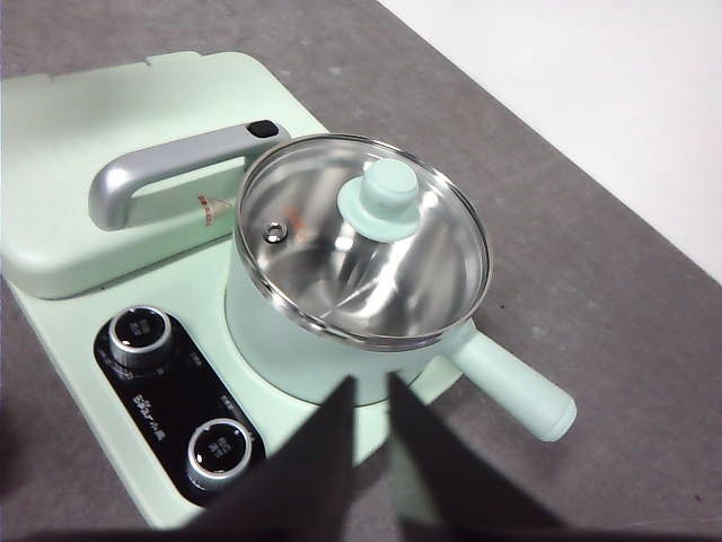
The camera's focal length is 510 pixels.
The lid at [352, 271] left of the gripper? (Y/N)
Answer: Y.
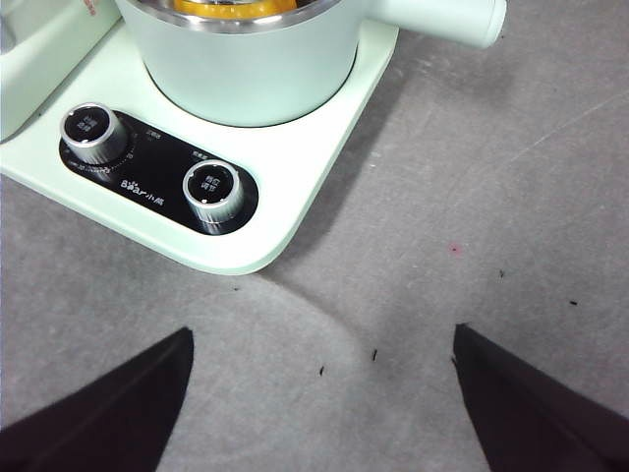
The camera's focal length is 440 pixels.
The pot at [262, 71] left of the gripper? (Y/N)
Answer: Y.
